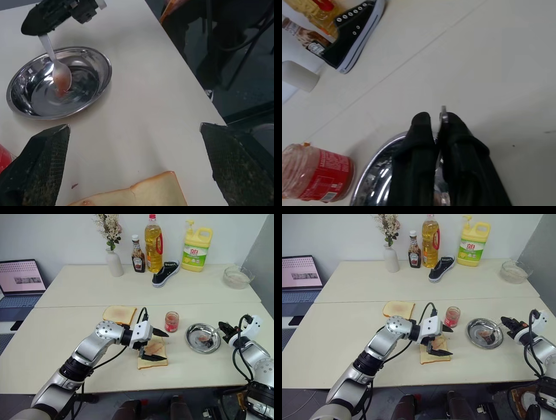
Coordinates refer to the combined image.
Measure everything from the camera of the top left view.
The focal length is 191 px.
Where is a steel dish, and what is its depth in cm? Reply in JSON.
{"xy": [94, 60], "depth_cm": 27.7}
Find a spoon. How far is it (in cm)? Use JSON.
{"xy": [57, 68], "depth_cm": 26.9}
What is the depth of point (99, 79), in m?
0.262
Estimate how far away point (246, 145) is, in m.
0.068
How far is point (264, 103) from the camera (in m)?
1.007
